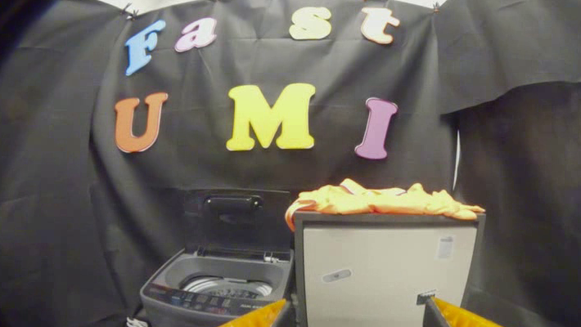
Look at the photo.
What distance is the pale cabinet seen at (x=389, y=311) from the camera at? Use centimeters. Number only.
43.5
Range to the washing machine seen at (x=215, y=298)? Use centimeters. Number only.
53.0
Checking: how far is the spot at pixel (x=488, y=88) from my camera right now? Use centimeters. Number only.
68.4
Of the spot at pixel (x=313, y=266) and the spot at pixel (x=257, y=201), which sits deeper in the scene?
spot at pixel (x=257, y=201)
what is distance of the spot at pixel (x=483, y=24) to the camera
Use centimeters. Number only.
64.3
I'd like the distance from the camera to the spot at pixel (x=231, y=45). Use centimeters. Number only.
109.9
The spot at pixel (x=288, y=284) — depth? Use centimeters. Number only.
61.0
distance camera the spot at pixel (x=493, y=227)
Use centimeters. Number only.
71.0
